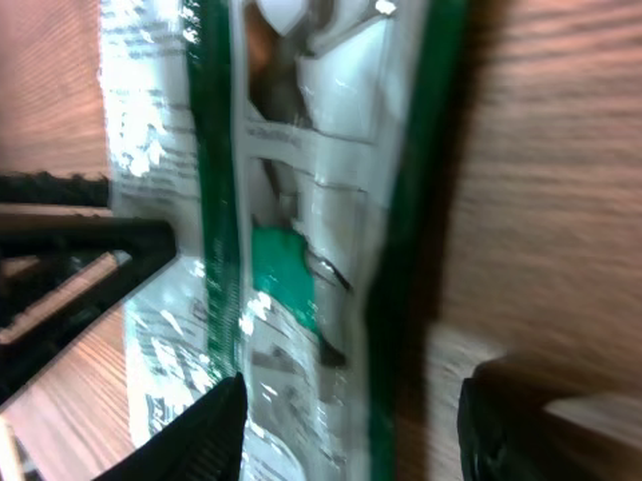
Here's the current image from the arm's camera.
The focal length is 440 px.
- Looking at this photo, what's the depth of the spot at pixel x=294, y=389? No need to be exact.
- The distance between the lens and the spot at pixel x=294, y=389 is 12 centimeters.
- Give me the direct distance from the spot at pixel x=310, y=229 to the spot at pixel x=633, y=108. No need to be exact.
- The actual distance between the spot at pixel x=310, y=229 and the spot at pixel x=633, y=108 is close to 7 centimeters.
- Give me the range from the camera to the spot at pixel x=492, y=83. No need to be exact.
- The spot at pixel x=492, y=83 has a depth from the camera of 8 centimeters.
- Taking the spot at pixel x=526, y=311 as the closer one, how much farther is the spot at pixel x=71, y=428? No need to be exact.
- Relative to the spot at pixel x=526, y=311, the spot at pixel x=71, y=428 is further back by 32 centimeters.
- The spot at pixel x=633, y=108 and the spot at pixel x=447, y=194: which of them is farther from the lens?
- As for the spot at pixel x=633, y=108 and the spot at pixel x=447, y=194, the farther away is the spot at pixel x=447, y=194.
